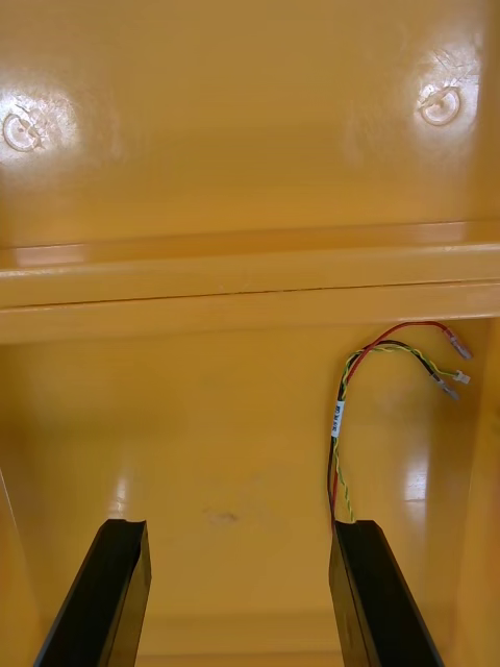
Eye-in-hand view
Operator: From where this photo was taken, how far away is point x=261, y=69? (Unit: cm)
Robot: 19.5 cm
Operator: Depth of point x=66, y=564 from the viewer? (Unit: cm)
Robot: 28.1 cm
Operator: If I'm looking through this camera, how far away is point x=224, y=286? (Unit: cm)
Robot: 16.0 cm
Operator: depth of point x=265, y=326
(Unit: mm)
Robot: 165 mm
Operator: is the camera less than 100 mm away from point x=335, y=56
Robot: no
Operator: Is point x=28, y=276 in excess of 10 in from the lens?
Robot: no
